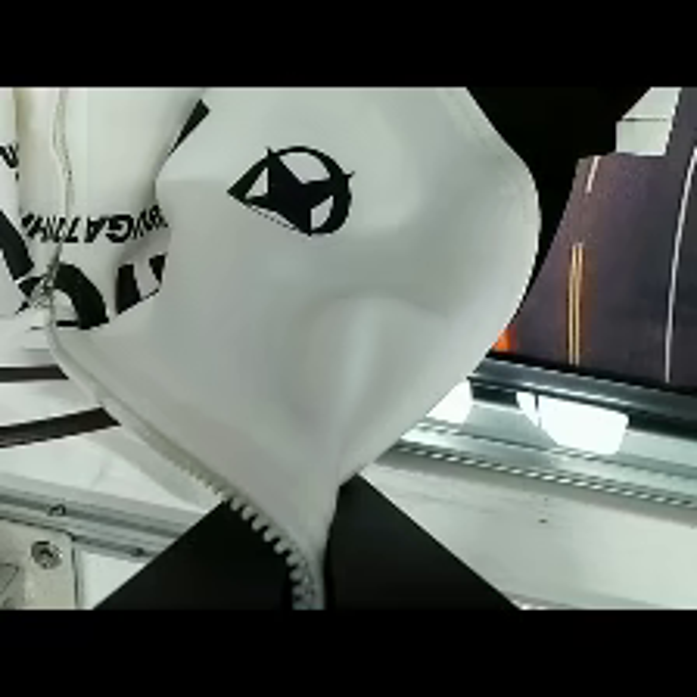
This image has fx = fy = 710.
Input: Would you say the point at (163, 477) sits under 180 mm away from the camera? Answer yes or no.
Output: no
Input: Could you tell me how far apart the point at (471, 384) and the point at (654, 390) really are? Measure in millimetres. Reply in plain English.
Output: The real-world distance between the point at (471, 384) and the point at (654, 390) is approximately 83 mm.
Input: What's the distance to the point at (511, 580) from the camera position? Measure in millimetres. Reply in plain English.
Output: Seen from the camera, the point at (511, 580) lies at a depth of 405 mm.
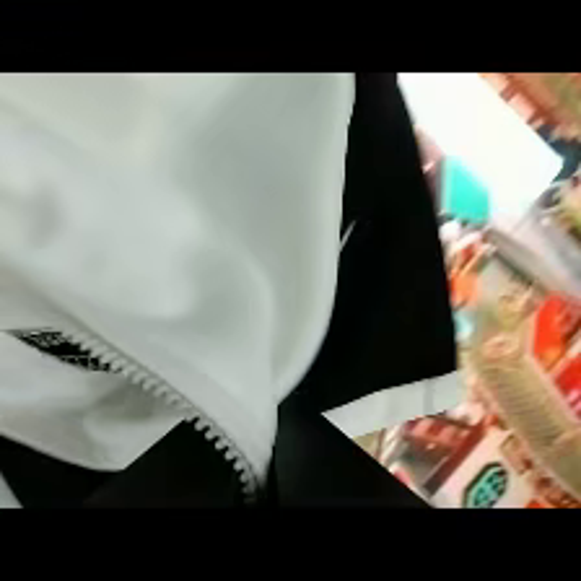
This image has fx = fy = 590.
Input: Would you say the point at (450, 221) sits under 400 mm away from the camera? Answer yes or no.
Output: yes
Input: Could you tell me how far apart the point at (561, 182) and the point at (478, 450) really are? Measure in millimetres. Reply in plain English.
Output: The real-world distance between the point at (561, 182) and the point at (478, 450) is approximately 116 mm.
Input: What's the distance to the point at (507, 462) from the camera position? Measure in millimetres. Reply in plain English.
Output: Seen from the camera, the point at (507, 462) lies at a depth of 258 mm.
